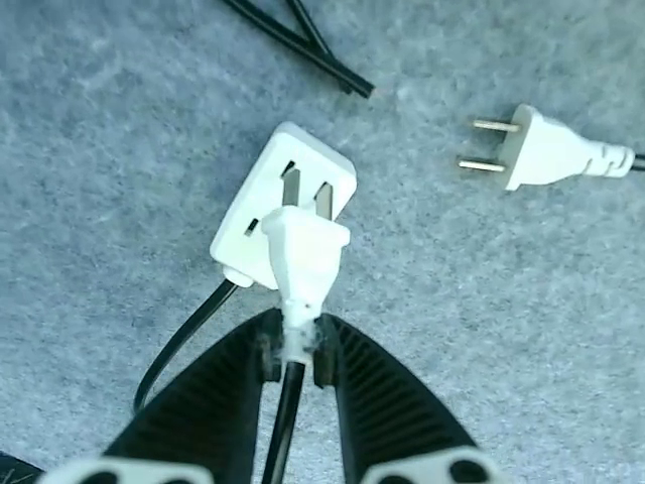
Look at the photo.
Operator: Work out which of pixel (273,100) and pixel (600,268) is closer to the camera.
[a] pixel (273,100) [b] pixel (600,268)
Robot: a
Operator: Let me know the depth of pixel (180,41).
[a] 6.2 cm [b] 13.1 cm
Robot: b
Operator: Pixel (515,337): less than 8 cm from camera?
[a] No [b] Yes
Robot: a
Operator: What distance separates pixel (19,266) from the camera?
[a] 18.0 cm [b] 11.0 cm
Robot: a
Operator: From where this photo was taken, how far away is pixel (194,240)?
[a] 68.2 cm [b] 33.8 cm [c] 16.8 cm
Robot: c
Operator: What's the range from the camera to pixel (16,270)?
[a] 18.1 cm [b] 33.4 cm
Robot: a
